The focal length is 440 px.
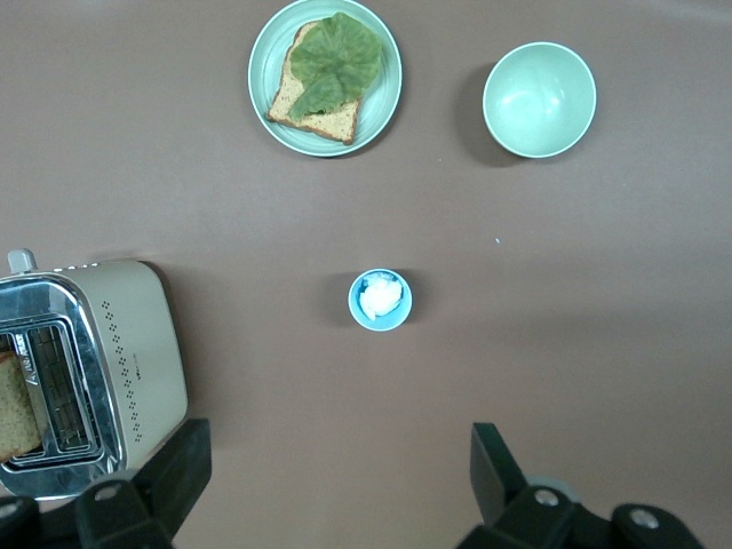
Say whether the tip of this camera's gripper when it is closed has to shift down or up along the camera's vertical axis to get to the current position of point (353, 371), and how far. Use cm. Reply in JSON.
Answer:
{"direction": "down", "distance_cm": 7.0}

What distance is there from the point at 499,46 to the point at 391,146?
7.46 inches

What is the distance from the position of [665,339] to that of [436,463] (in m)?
0.367

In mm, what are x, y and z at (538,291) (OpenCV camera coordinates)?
(233, 16, 612)

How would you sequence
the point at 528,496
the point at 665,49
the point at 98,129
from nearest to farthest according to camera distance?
the point at 528,496 < the point at 665,49 < the point at 98,129

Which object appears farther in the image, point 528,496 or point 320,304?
point 320,304

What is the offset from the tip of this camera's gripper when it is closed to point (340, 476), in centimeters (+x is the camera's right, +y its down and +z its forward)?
(-3.3, 23.1, 49.4)

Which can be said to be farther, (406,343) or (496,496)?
(406,343)

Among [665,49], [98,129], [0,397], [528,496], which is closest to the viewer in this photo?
[528,496]

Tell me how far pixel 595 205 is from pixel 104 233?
0.684 m

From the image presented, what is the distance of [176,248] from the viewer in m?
0.626

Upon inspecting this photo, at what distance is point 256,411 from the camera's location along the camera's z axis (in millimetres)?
652

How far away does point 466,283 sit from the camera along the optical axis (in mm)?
615

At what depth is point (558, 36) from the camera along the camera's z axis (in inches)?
22.45

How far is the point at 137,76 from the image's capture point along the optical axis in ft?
1.964

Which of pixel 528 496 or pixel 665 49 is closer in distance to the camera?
pixel 528 496

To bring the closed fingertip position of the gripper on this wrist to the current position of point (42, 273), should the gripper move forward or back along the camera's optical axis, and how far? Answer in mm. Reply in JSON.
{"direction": "forward", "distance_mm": 308}

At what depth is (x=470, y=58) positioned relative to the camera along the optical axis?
578 mm

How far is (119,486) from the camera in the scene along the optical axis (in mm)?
107

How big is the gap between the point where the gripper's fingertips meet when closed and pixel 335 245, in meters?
0.467

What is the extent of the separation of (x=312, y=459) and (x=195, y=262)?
335mm

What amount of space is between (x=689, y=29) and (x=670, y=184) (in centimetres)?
19.5

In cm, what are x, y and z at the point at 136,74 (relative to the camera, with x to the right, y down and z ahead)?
(-31.7, -27.9, 59.9)

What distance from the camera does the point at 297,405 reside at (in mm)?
648

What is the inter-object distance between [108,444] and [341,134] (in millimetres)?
455

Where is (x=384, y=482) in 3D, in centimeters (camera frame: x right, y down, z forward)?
(2.3, 30.1, 65.7)

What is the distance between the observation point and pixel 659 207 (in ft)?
1.937
